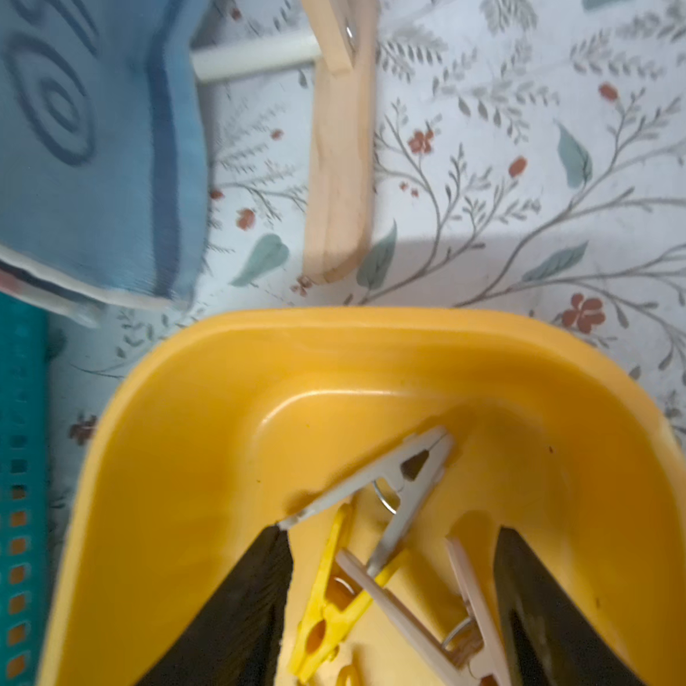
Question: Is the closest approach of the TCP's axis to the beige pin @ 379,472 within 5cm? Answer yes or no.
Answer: Yes.

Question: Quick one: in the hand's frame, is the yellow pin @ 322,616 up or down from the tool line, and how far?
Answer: 6.3cm down.

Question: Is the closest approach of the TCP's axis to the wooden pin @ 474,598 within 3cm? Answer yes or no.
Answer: No.

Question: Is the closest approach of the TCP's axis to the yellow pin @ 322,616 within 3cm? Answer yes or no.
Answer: No.

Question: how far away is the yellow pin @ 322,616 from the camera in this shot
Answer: Around 14.2cm.

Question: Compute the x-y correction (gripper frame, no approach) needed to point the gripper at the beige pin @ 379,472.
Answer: 0.4cm left, 2.3cm down.

